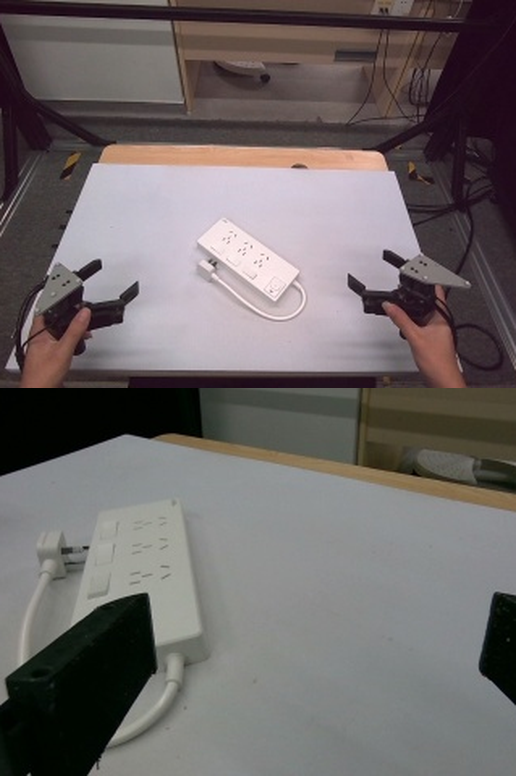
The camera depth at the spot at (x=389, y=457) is 169.8 centimeters.
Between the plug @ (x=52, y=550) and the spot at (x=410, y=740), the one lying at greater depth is the plug @ (x=52, y=550).
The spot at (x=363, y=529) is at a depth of 34.8 centimeters.
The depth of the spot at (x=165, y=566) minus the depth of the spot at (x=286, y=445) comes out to -132.1 centimeters.
